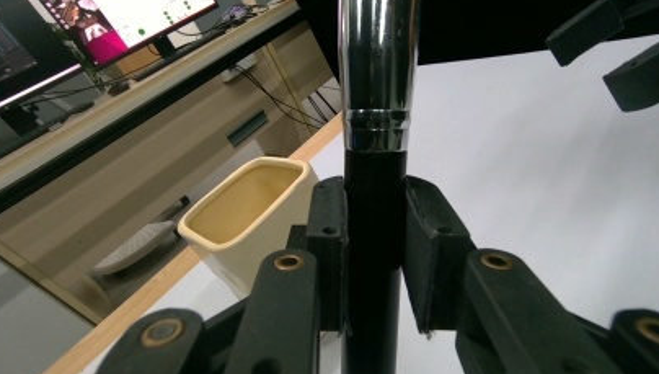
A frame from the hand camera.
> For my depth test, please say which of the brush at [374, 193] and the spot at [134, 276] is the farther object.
The spot at [134, 276]
